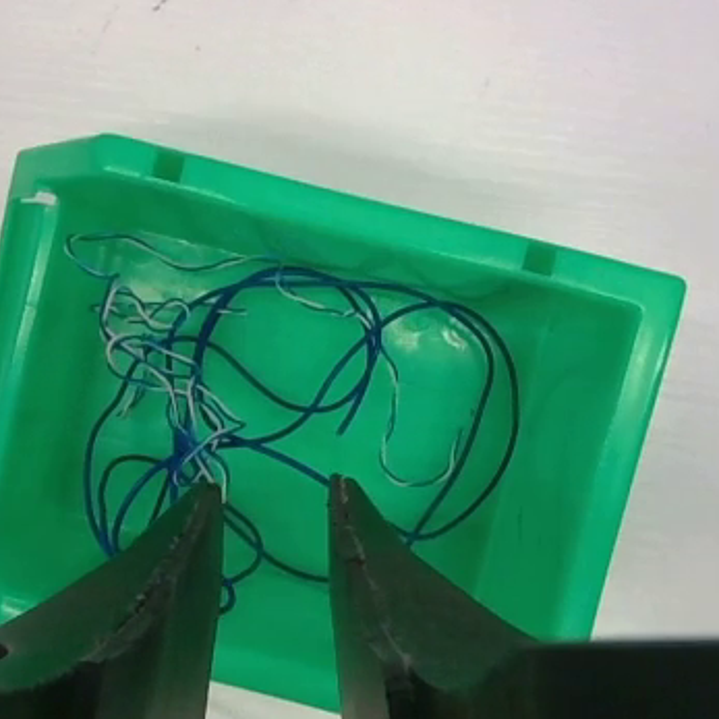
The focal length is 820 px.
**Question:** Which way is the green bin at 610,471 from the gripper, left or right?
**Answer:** Right, that's it.

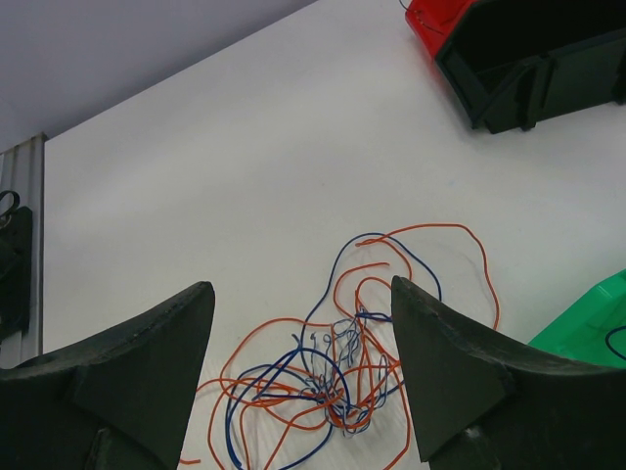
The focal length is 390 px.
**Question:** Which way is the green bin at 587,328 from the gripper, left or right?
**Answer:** Right, that's it.

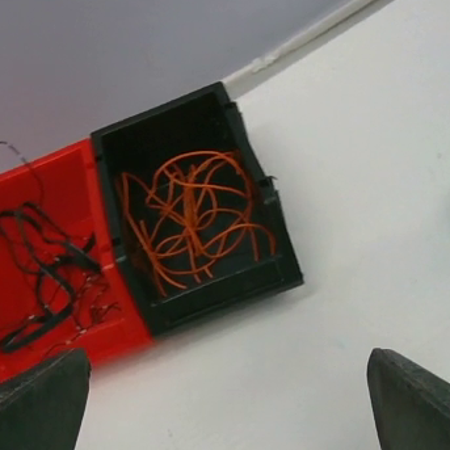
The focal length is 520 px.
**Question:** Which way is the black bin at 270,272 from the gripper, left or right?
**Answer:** Right, that's it.

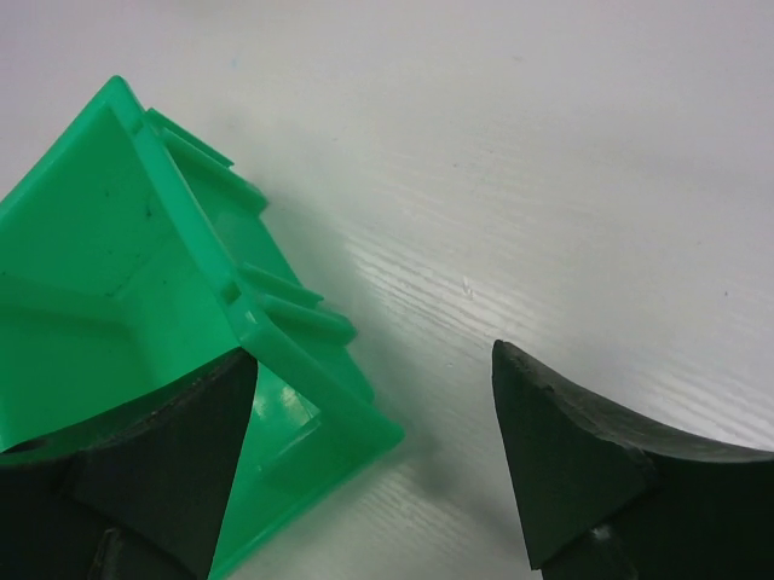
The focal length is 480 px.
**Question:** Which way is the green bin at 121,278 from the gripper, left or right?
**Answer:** Left, that's it.

